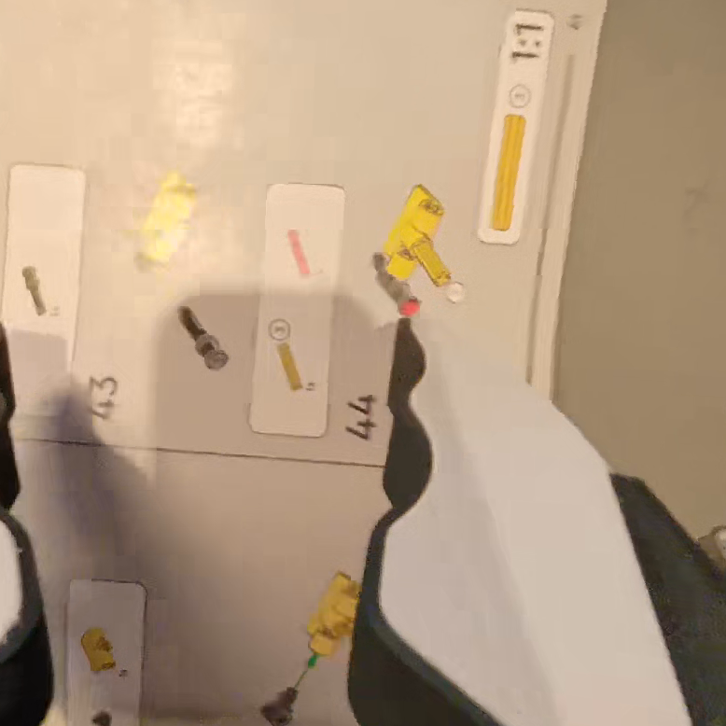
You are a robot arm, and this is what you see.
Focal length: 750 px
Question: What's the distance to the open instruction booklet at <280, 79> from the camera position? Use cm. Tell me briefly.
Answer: The open instruction booklet at <280, 79> has a depth from the camera of 15.8 centimeters.

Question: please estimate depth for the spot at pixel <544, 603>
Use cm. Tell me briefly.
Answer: The camera sees the spot at pixel <544, 603> at a depth of 7.9 centimeters.

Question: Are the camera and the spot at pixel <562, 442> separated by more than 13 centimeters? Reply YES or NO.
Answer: NO

